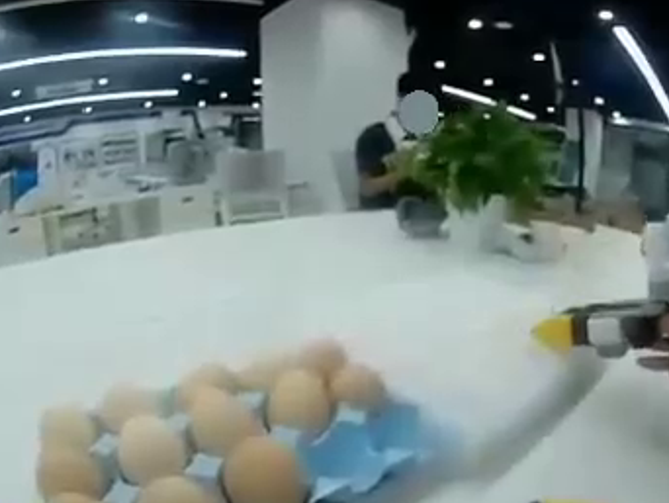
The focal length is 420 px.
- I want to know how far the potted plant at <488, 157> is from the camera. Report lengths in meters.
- The potted plant at <488, 157> sits about 0.81m away.
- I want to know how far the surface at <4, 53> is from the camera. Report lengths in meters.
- The surface at <4, 53> sits about 3.12m away.
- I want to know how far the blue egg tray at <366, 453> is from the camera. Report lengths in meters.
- The blue egg tray at <366, 453> sits about 0.23m away.
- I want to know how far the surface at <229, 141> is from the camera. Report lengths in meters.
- The surface at <229, 141> sits about 5.48m away.
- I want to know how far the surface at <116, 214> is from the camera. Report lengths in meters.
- The surface at <116, 214> sits about 2.56m away.
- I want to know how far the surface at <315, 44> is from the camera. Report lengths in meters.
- The surface at <315, 44> sits about 3.40m away.
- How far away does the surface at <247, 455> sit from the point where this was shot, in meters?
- Roughly 0.18m from the viewpoint.
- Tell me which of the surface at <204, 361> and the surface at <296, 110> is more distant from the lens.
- the surface at <296, 110>
